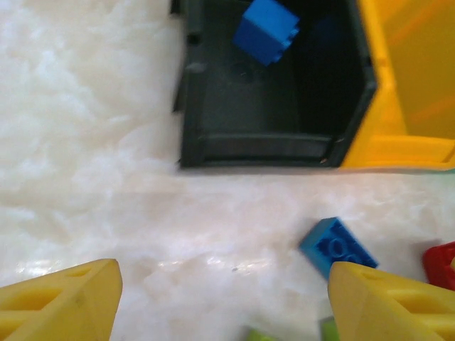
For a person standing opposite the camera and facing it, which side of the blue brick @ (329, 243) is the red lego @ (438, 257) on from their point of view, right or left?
left

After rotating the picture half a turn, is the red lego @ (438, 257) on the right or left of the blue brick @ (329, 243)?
left

